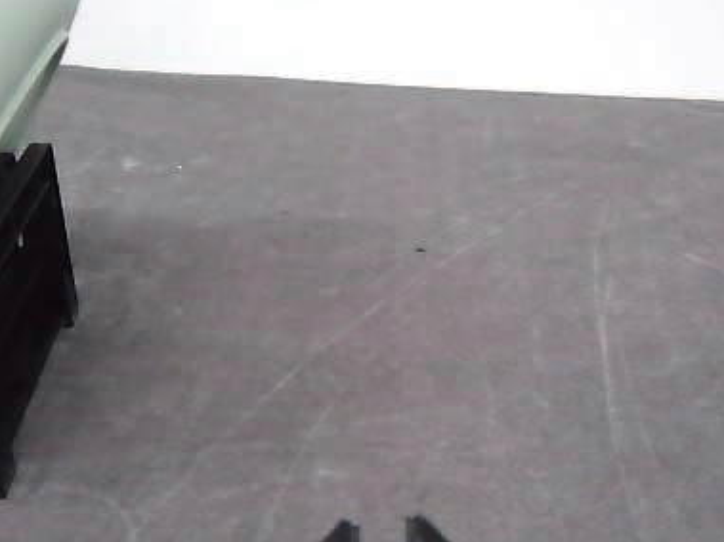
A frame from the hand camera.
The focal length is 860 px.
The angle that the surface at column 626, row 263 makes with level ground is 0°.
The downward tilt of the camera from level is 29°.
